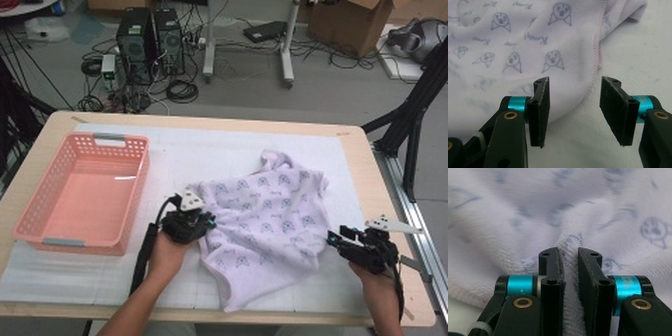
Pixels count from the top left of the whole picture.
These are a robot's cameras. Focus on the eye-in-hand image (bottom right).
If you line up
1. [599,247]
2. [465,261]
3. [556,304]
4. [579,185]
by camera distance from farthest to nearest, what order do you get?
1. [579,185]
2. [599,247]
3. [465,261]
4. [556,304]

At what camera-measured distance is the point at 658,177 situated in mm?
175

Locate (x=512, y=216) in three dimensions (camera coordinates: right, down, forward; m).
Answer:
(-0.026, -0.019, 0.120)

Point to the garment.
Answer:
(617, 199)

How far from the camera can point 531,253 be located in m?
0.111

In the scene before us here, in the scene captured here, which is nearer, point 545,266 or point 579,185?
point 545,266

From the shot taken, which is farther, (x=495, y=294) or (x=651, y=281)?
(x=651, y=281)

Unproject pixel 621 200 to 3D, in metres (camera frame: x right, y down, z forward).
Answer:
(0.041, -0.034, 0.155)

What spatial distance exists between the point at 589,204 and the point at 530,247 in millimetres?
54

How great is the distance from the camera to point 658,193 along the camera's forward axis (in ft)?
0.552

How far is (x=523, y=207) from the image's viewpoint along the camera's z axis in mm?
130

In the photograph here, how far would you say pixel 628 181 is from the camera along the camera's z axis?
16.5cm

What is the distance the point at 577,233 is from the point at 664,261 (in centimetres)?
4.6

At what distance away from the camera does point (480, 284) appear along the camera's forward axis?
93mm

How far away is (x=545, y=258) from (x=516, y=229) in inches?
1.18

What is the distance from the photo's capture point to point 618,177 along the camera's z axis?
16.3cm

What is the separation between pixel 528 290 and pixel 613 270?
0.158 feet

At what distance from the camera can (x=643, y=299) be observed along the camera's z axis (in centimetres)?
7.5
